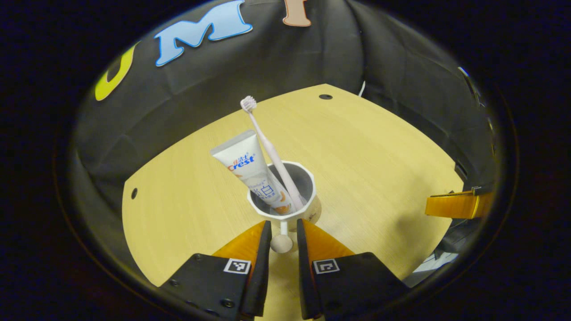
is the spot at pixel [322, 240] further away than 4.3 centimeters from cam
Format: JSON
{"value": true}
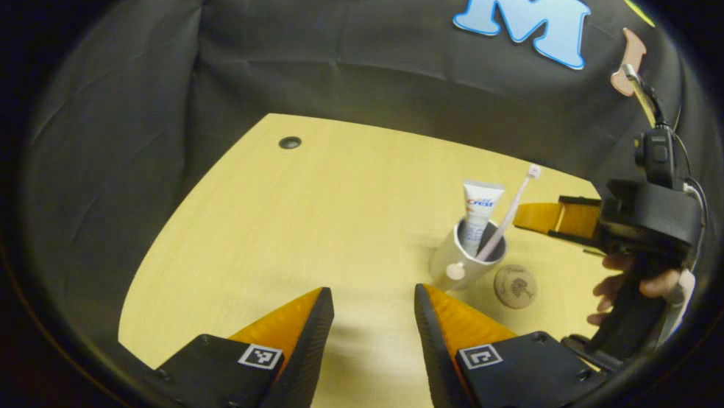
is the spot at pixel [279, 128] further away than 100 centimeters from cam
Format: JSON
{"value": false}
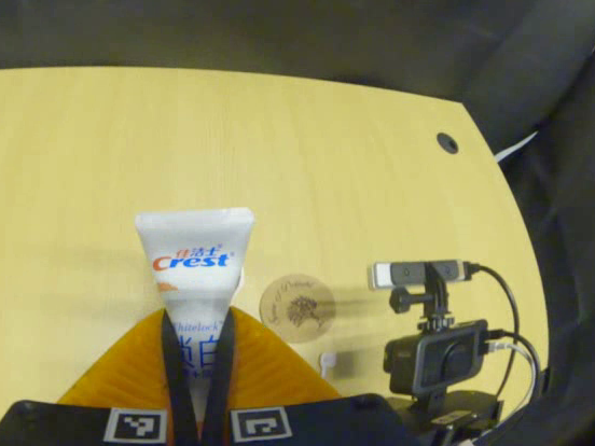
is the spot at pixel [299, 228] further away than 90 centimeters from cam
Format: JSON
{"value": false}
